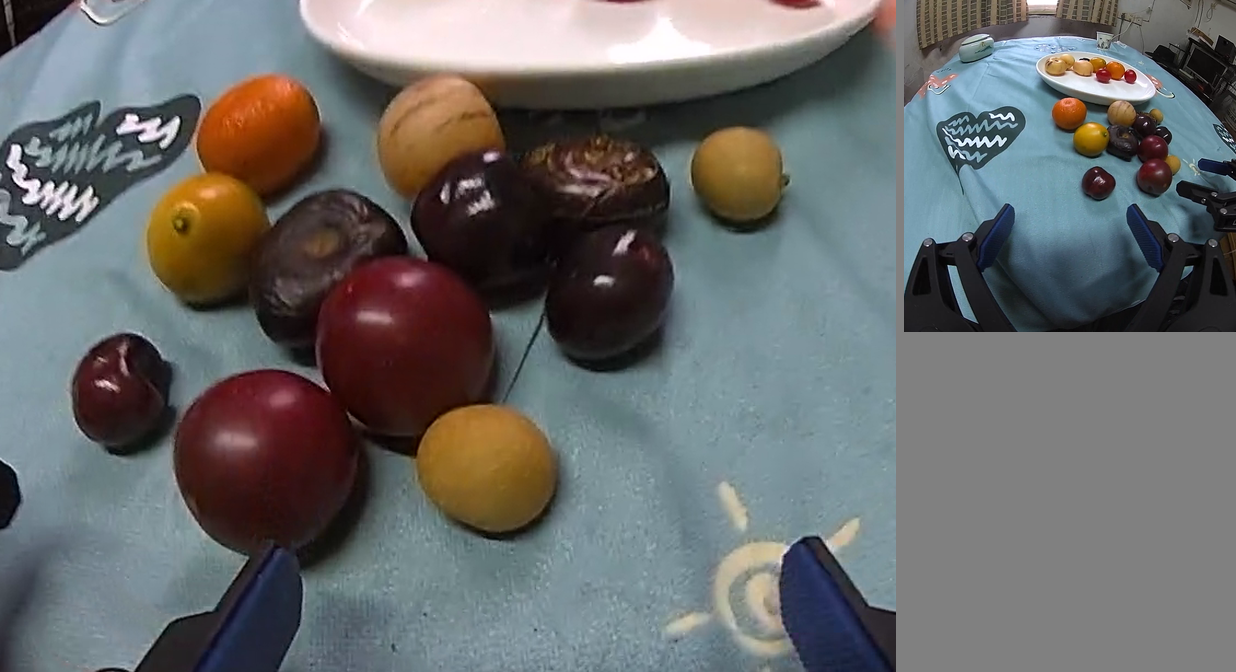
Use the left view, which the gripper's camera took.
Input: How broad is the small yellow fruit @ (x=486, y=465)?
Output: 2.9 cm.
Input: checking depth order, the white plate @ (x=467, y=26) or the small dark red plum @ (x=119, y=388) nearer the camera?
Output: The small dark red plum.
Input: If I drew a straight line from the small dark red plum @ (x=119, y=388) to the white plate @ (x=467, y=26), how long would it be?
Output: 20.3 cm.
